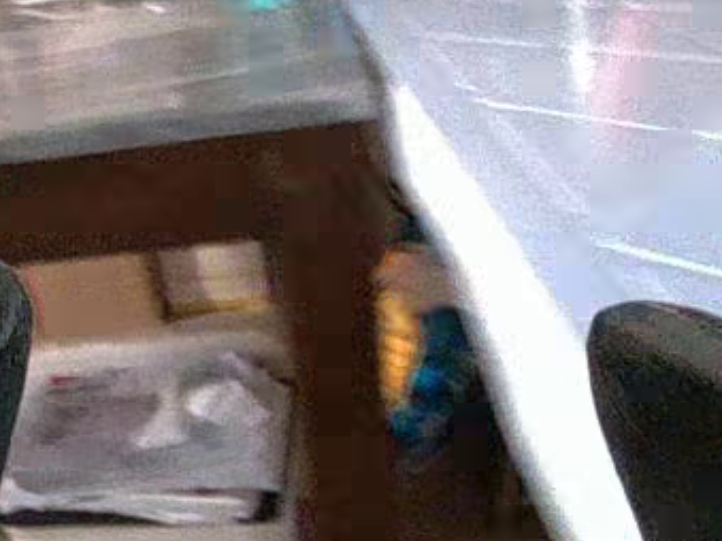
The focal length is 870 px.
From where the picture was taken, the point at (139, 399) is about 100.6 cm away.
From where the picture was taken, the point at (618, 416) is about 10.1 cm away.
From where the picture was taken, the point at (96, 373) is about 105.9 cm away.
